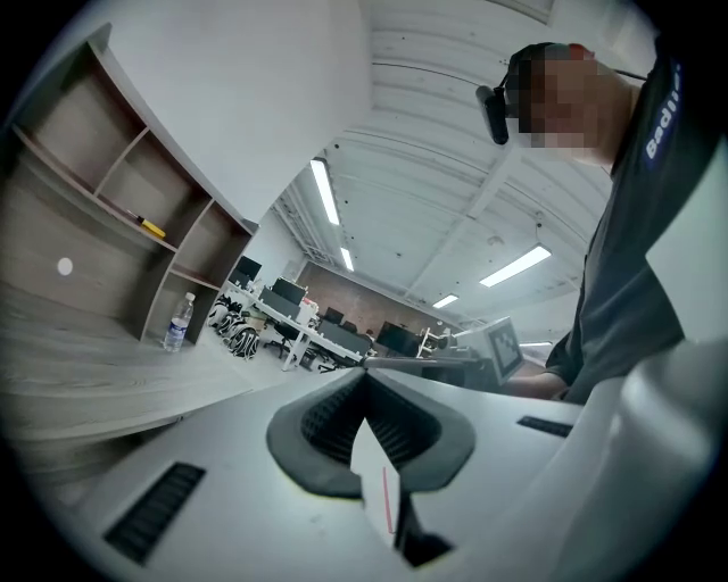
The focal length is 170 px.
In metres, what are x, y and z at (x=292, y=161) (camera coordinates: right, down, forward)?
(-0.398, -0.705, 0.794)

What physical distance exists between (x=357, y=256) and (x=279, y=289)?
7.074 ft

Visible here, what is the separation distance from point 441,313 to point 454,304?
44.6cm

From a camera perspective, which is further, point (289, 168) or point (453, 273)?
point (453, 273)

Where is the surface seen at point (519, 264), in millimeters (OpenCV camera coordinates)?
(1909, -289, 1683)

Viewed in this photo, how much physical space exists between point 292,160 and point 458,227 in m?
2.006

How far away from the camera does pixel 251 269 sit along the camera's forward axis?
9.356 ft

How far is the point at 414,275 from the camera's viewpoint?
4.180m

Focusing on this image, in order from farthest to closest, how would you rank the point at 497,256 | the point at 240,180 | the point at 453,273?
the point at 453,273 → the point at 497,256 → the point at 240,180

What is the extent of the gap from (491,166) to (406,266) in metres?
2.830

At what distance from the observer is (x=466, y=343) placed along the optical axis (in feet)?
0.614

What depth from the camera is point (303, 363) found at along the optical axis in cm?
295.8

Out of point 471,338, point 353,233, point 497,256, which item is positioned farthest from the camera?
point 353,233

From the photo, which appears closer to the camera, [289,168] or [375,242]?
[289,168]

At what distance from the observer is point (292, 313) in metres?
2.631

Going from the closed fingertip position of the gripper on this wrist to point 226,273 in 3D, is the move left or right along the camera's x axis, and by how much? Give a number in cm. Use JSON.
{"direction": "left", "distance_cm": 58.9}

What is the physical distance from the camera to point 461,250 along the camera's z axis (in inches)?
101.57

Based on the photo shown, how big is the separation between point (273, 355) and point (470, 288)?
416.2 cm

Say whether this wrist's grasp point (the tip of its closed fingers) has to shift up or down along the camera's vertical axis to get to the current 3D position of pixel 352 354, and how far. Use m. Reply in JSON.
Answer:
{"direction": "down", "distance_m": 0.906}

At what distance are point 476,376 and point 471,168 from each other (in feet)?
6.638

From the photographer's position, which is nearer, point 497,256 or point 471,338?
point 471,338

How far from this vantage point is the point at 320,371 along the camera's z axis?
301.6cm

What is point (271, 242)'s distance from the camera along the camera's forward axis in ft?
12.273

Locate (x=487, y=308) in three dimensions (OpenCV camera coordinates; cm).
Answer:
(317.0, 54.1, 385.4)

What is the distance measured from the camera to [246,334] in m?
2.008

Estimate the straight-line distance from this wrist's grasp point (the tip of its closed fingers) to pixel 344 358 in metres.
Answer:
3.119

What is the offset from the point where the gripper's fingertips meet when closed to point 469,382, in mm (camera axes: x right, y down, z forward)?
(103, 48, 42)
